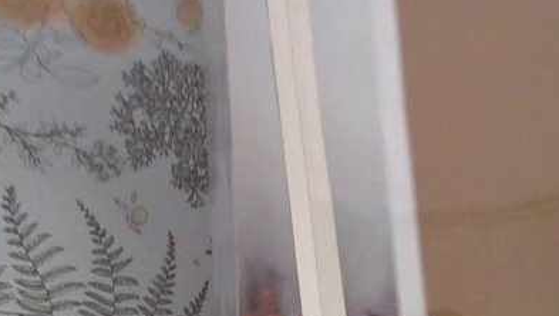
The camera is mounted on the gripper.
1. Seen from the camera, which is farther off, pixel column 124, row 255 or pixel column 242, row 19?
Pixel column 242, row 19
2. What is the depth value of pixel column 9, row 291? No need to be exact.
237 mm
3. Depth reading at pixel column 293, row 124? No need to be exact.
309 mm
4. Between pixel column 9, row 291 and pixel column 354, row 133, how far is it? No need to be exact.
183 mm
